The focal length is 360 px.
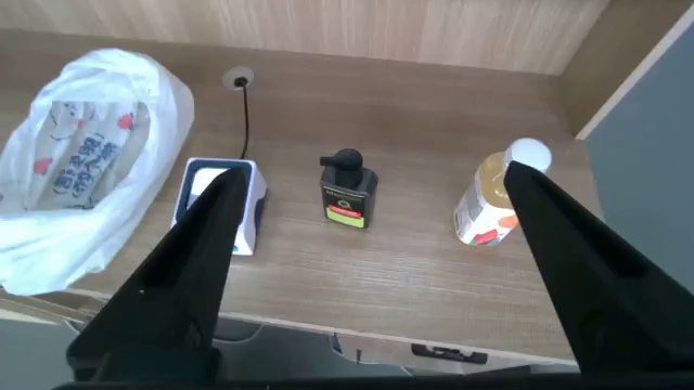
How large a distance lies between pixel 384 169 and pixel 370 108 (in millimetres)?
121

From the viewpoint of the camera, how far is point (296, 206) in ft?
1.63

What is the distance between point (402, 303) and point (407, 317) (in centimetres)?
1.7

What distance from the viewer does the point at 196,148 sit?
0.55 meters

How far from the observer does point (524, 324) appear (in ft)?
1.39

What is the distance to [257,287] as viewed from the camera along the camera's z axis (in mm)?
439

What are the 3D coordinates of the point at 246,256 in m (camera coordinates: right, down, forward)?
(-0.130, 0.081, 0.460)

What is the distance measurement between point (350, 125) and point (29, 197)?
47.0 centimetres

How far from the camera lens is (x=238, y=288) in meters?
0.44

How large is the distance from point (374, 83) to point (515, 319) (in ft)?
1.39

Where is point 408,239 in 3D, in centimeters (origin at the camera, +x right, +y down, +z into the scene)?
(8.2, 6.2, 47.5)

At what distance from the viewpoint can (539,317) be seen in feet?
1.41

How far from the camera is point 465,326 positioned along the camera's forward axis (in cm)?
41.9

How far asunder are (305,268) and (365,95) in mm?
314

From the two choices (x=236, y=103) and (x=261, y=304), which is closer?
(x=261, y=304)

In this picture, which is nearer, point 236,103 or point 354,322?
point 354,322

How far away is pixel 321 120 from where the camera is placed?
22.70 inches

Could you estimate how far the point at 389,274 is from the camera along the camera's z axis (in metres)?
0.45

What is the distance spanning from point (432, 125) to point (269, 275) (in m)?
0.34

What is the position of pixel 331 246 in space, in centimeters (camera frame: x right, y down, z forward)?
(-2.0, 6.9, 46.8)
